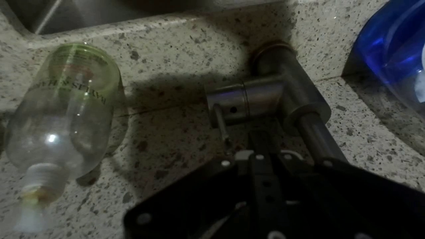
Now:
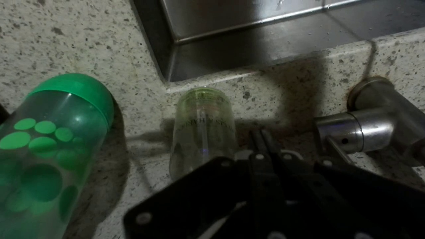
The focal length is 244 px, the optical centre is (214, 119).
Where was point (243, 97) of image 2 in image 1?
[131, 57]
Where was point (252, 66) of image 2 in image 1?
[137, 21]
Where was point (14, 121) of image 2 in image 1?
out of view
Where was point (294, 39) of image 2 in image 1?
out of view
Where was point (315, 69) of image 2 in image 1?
[210, 28]
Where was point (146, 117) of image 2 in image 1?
[11, 78]
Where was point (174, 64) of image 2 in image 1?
[53, 13]
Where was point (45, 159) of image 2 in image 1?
out of view
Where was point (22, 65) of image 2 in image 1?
out of view
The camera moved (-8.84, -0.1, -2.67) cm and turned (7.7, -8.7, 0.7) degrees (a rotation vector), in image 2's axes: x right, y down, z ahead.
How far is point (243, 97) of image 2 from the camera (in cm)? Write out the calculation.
Match in image 1: (131, 57)
Lens distortion: small
Corrected for the turn = (131, 57) rotated by (-7.7, 8.7, -0.7) degrees = (172, 93)
Disparity in x = 172 - 243 = -71 px
Pixels from centre = 172 - 214 = -42 px
Depth = (focal length * move right - pixels from centre * move ahead) / disparity = (244 * (-8.84) - (-42) * (-2.67)) / (-71) = (-2156.96 - 112.14) / (-71) = -2269.1 / (-71) = 32.0 cm
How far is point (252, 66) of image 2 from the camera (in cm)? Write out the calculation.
Match in image 1: (137, 21)
Lens distortion: small
Corrected for the turn = (137, 21) rotated by (-7.7, 8.7, -0.7) degrees = (178, 61)
Disparity in x = 178 - 252 = -74 px
Pixels from centre = 178 - 214 = -36 px
Depth = (focal length * move right - pixels from centre * move ahead) / disparity = (244 * (-8.84) - (-36) * (-2.67)) / (-74) = (-2156.96 - 96.12) / (-74) = -2253.08 / (-74) = 30.4 cm
